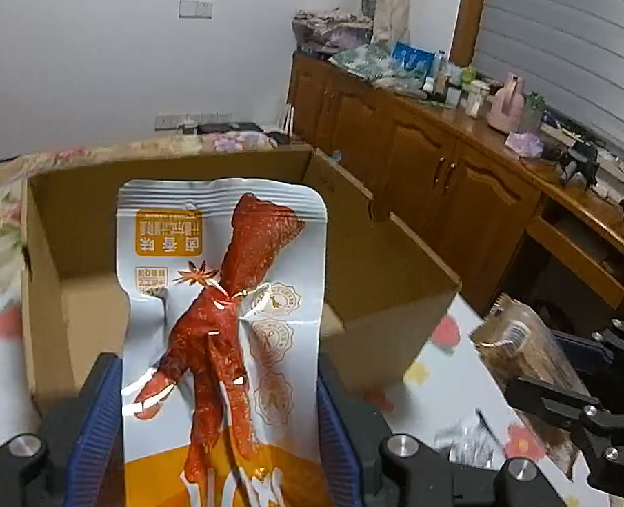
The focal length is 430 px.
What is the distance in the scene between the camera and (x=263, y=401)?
106 mm

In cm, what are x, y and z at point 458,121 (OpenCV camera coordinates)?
(60.0, -50.6, 155.5)

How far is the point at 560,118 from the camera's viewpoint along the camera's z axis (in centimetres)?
149.9

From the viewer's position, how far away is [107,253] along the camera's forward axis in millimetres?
394

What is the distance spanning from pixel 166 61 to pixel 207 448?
2.12 metres

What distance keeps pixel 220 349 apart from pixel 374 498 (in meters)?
0.06

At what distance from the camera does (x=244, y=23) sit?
1.94m

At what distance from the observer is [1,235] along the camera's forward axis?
0.80 meters

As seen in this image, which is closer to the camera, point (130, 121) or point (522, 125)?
point (522, 125)

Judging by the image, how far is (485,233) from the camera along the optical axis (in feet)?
4.71

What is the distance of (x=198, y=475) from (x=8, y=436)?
256mm

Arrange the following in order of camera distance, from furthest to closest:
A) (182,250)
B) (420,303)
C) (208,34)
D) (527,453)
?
1. (208,34)
2. (527,453)
3. (420,303)
4. (182,250)

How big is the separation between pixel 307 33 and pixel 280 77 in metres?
0.33

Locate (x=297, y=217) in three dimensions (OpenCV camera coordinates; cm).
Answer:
(-0.4, -1.1, 12.8)

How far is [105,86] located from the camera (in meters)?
1.74

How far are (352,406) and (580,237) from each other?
140.2cm

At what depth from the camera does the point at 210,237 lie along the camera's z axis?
0.12 metres

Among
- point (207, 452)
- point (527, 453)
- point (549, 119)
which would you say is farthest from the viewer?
point (549, 119)

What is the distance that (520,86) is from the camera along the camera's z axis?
145.8 centimetres

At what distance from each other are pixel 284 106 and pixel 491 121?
124.7 centimetres

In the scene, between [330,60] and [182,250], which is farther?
[330,60]

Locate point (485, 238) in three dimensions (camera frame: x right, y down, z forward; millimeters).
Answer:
(632, -53, 1438)

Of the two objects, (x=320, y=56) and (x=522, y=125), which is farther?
(x=320, y=56)
